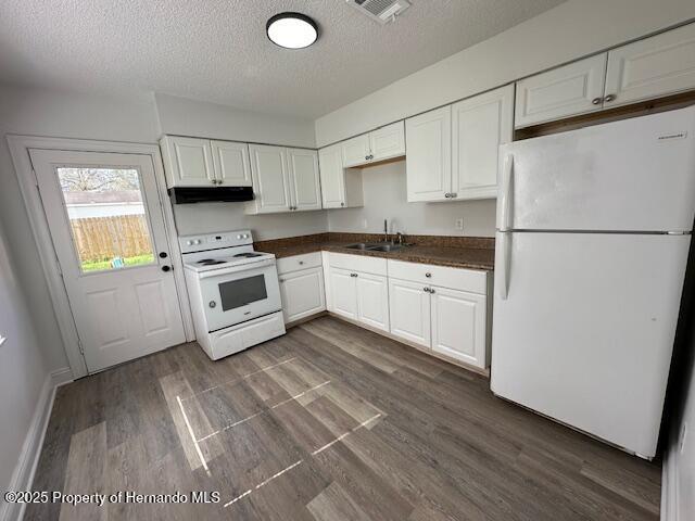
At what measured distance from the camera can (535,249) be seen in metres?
1.53

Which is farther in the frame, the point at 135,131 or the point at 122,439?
the point at 135,131

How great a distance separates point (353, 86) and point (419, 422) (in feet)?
9.16

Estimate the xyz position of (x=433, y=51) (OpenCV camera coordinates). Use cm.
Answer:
(64, -154, 208)

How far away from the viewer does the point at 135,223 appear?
2.70 m

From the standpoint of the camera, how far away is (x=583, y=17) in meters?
1.58

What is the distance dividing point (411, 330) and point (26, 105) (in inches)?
142

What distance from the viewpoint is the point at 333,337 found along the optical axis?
9.87 ft

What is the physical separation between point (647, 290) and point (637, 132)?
2.26ft

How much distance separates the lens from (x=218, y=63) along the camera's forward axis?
2039 millimetres

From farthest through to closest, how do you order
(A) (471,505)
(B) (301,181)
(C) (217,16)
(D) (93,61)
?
(B) (301,181) > (D) (93,61) > (C) (217,16) > (A) (471,505)

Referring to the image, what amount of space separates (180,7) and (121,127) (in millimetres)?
1614

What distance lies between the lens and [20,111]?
85.9 inches

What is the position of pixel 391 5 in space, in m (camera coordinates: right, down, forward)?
(0.24, -1.40, 1.54)

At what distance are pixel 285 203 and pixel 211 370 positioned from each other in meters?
1.90

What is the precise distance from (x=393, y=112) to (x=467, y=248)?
1.44m

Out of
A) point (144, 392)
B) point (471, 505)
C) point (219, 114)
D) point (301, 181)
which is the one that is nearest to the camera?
point (471, 505)

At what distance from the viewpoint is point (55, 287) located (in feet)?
7.82

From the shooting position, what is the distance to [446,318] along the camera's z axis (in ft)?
7.36

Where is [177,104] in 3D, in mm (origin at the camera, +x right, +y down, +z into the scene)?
(-1550, -1421, 2566)

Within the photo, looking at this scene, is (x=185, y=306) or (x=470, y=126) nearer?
(x=470, y=126)

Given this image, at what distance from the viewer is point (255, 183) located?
3.07 m

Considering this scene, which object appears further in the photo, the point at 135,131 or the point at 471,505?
the point at 135,131
